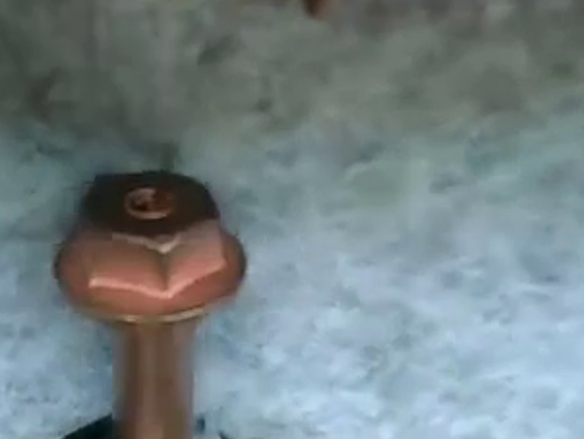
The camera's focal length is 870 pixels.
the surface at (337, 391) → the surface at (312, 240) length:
2.1 cm
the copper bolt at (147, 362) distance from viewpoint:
9.4 cm
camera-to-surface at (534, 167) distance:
8.9 cm
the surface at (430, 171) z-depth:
8.9 cm
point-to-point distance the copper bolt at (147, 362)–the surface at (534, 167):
4.4 cm
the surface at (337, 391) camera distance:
10.3 cm
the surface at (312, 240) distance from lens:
9.2 cm
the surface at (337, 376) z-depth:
10.2 cm
